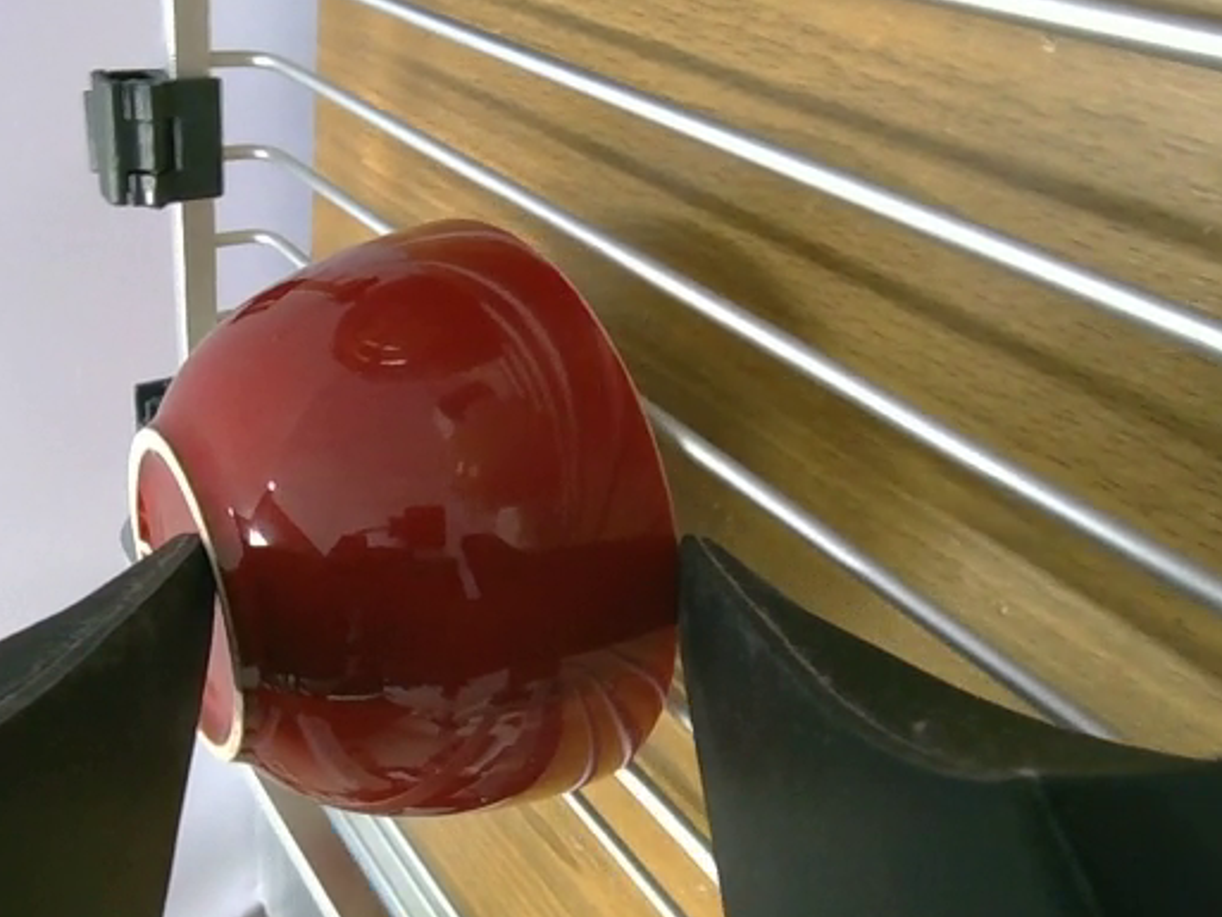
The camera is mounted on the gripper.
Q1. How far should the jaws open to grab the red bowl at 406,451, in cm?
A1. 6.6

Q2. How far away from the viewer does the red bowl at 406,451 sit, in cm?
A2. 12.7

